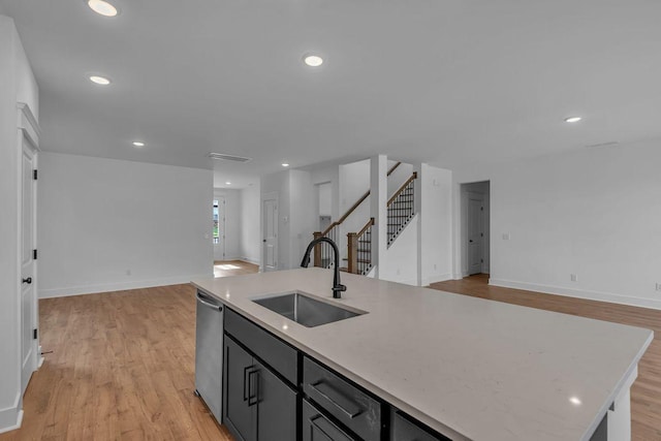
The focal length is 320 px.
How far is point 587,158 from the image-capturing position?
5.49 m

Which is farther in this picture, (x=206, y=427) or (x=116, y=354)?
(x=116, y=354)

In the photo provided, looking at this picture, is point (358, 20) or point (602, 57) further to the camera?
point (602, 57)

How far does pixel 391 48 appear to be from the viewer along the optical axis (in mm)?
2266

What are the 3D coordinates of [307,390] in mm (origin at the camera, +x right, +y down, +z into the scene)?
(-87, 639, 1218)

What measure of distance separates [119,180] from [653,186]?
354 inches

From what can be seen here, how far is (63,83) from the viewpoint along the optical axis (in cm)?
285

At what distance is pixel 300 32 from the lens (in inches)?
82.5

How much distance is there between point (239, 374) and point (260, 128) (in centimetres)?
314

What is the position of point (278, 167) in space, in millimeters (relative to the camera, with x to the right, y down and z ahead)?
(-1134, -1145, 7059)

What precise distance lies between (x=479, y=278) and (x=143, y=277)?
23.8 ft

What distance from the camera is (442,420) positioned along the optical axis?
72cm

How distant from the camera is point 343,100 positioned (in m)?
3.21

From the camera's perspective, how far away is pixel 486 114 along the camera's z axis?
3.59 metres

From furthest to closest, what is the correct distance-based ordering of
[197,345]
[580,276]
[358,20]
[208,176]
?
[208,176]
[580,276]
[197,345]
[358,20]

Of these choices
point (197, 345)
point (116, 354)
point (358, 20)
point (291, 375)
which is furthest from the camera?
point (116, 354)

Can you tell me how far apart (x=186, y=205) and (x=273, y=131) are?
363 centimetres

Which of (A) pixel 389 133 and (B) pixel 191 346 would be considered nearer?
(B) pixel 191 346

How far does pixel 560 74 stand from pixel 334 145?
296cm

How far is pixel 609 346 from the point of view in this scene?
1.14m

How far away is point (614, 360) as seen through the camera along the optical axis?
3.36ft

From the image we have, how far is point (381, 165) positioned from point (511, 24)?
3764 millimetres

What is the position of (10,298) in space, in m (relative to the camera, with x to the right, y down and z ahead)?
(-2.04, 0.50, 2.07)
